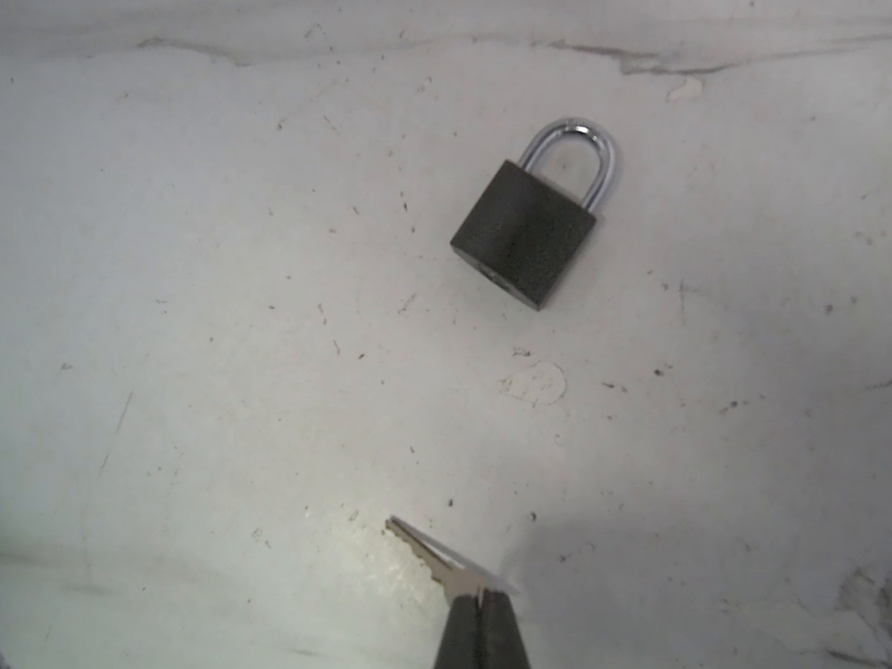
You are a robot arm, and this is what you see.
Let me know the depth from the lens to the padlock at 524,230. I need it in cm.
12 cm

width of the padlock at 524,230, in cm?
3 cm

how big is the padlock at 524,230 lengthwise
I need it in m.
0.06 m

